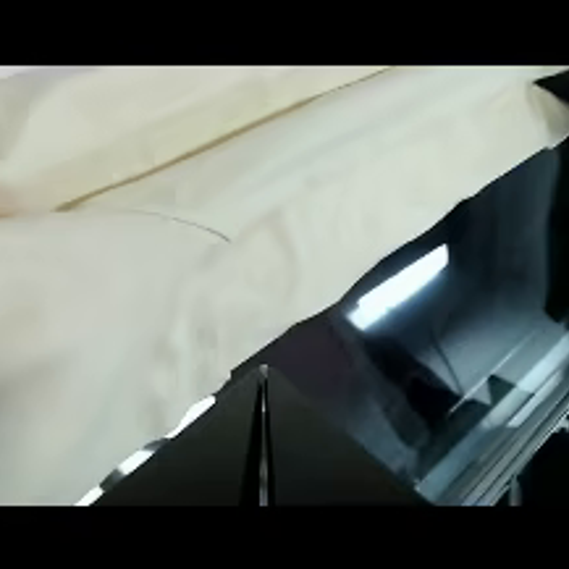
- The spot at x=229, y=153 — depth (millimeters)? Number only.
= 309
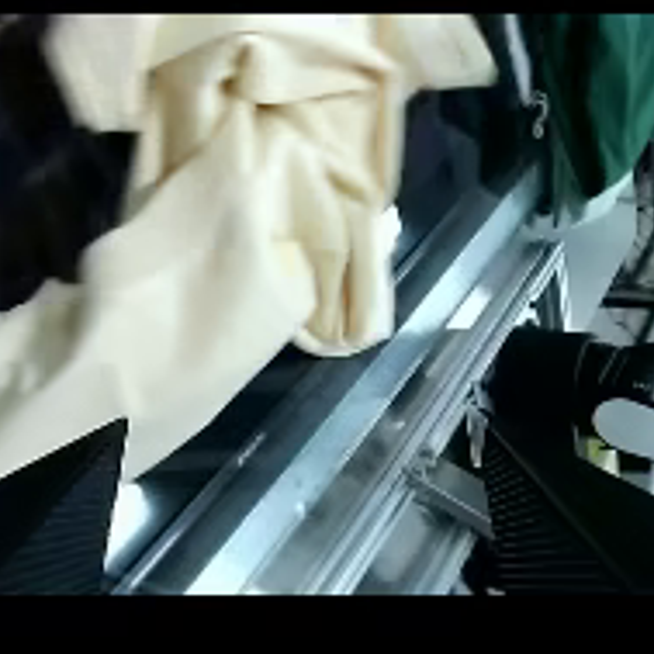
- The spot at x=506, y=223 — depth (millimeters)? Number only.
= 772
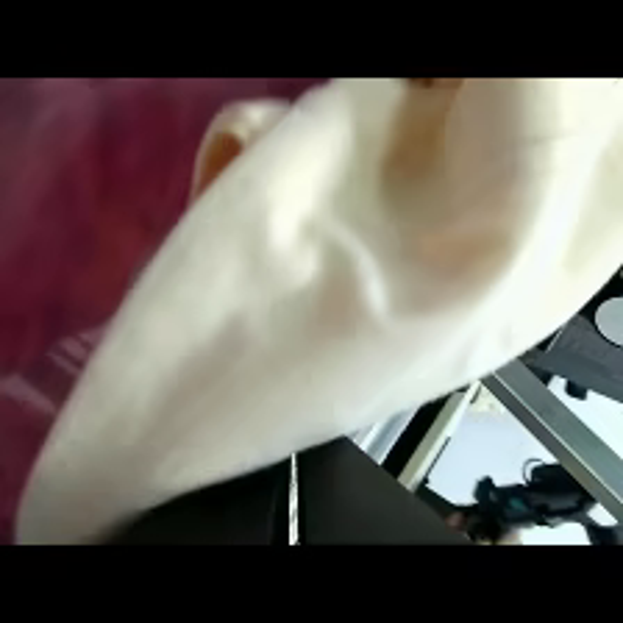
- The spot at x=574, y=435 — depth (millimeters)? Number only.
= 455
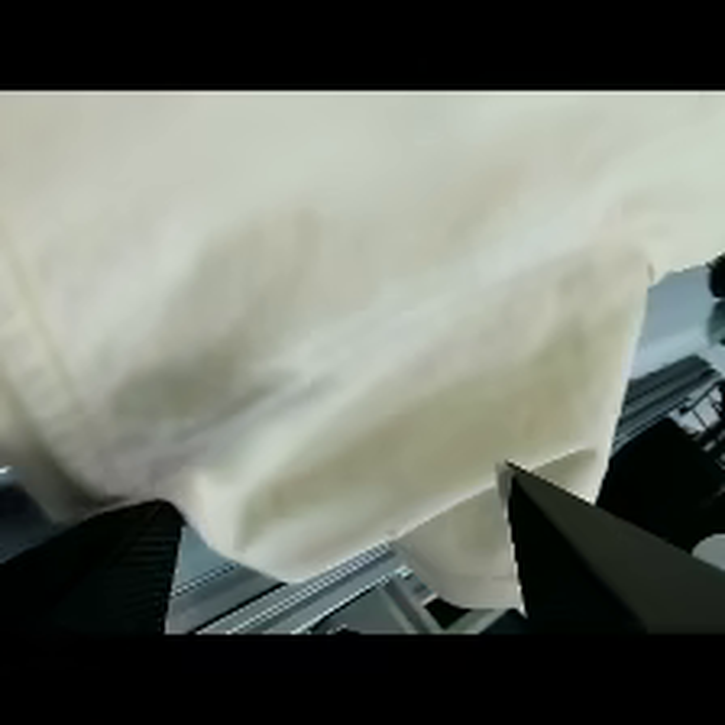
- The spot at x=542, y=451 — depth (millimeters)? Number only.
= 258
